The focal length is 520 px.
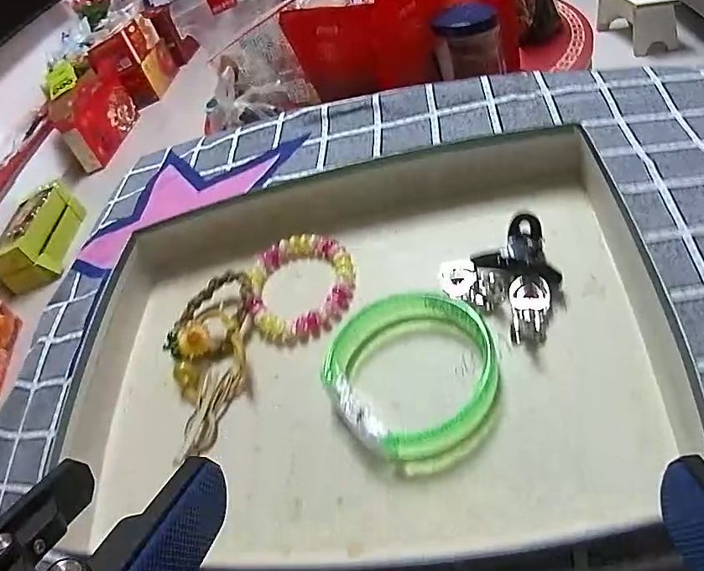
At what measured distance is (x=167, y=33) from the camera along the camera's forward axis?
8.036 ft

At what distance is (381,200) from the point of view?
0.963ft

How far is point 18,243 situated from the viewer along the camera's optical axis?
4.858ft

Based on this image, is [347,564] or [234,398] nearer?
[347,564]

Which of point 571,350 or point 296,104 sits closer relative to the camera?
point 571,350

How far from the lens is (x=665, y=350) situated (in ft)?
0.560

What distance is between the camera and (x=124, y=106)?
2162mm

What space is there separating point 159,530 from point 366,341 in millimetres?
164

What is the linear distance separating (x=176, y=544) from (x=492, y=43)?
2.281ft

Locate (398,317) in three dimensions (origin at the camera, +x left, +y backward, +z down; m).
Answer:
(-0.021, -0.240, 0.015)

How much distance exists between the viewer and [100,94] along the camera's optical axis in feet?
6.610

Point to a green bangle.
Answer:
(414, 384)

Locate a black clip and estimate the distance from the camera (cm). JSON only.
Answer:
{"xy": [523, 245], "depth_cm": 22.7}

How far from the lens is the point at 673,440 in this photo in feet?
0.537

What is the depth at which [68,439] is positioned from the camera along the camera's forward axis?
238 millimetres

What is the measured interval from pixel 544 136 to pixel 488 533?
20.4cm

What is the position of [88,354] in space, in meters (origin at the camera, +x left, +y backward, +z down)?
(0.155, -0.272, 0.037)

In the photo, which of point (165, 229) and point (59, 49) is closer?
point (165, 229)

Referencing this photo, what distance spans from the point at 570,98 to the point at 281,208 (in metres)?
0.215
